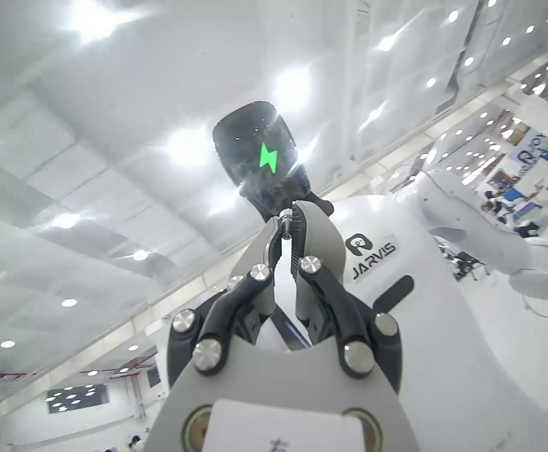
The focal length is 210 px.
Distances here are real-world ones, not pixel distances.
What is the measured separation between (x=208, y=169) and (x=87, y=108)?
1821 millimetres

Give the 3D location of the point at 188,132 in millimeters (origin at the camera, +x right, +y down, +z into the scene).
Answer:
(-1482, -1327, 3130)

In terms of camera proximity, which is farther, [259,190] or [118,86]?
[118,86]

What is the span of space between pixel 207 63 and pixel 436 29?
11.967ft

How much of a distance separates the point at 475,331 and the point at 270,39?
141.22 inches

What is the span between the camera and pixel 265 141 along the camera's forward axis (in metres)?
0.39

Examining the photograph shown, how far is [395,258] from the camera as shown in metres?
0.27

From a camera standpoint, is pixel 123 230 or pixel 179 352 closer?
pixel 179 352

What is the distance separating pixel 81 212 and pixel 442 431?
14.612ft

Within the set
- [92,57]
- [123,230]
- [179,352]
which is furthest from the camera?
[123,230]

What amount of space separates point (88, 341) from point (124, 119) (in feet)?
18.81

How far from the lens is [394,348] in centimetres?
6.4

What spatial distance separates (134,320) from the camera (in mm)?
4540

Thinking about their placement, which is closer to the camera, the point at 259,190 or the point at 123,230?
the point at 259,190

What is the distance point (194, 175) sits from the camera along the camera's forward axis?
360.7 centimetres

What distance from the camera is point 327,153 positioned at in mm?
4365

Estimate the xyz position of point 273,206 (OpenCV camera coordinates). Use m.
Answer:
(-0.016, -0.019, 0.401)

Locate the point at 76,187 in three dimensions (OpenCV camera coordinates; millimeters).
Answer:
(-3064, -431, 2777)

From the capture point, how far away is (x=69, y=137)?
99.20 inches

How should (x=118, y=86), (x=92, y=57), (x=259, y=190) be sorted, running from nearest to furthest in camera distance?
(x=259, y=190) → (x=92, y=57) → (x=118, y=86)

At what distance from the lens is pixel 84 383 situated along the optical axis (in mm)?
4545

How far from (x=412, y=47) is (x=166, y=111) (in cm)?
399.6

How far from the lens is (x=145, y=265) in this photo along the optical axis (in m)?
4.23
